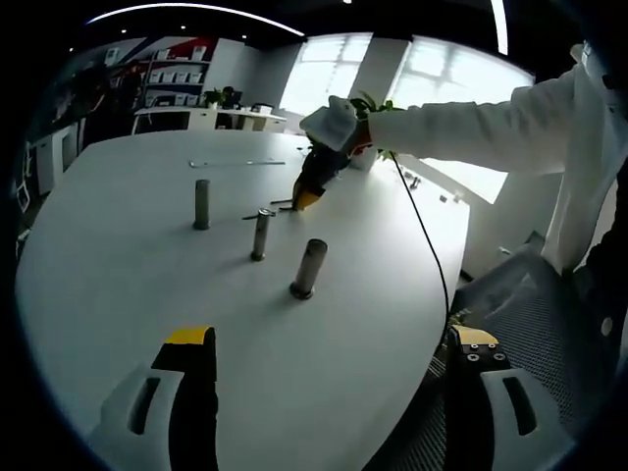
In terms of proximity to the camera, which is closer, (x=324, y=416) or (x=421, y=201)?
(x=324, y=416)

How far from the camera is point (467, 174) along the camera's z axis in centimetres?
188.1

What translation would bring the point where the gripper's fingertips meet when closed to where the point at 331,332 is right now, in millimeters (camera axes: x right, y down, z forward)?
(1, 32, 75)

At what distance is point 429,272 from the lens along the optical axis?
13.72 inches

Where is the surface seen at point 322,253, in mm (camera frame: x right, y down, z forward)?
(-4, 12, 187)

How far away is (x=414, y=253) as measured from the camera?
38.8 centimetres

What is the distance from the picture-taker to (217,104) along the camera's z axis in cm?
239.7

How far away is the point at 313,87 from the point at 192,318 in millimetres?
3979

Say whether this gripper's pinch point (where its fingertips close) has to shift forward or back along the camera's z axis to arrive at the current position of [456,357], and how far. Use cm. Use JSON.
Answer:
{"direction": "back", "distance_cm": 4.3}

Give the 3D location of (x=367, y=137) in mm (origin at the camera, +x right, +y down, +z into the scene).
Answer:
(64, -162, 297)

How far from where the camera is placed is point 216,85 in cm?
338.7

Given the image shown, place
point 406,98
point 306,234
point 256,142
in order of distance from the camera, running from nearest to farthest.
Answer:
point 306,234, point 256,142, point 406,98

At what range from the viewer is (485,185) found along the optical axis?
5.811 feet

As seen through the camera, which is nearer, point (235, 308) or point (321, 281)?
point (235, 308)

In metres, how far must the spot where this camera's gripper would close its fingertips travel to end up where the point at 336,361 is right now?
0.07

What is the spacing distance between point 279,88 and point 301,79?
2.142ft

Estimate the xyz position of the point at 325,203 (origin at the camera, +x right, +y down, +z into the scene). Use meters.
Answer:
(-0.004, -0.078, 0.442)

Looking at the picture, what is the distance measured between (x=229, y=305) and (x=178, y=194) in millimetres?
249

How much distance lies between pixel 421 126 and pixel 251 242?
29.0cm

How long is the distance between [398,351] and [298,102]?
13.587 ft

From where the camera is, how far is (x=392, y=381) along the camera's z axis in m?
0.16

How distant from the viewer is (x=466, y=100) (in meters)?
1.61

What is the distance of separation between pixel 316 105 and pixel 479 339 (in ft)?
12.50

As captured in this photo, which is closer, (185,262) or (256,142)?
(185,262)

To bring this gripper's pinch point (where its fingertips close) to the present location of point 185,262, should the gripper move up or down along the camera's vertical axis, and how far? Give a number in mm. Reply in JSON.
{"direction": "up", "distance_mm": 34}

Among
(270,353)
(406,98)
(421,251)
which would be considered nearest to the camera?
(270,353)

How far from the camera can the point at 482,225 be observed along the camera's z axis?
1.87 m
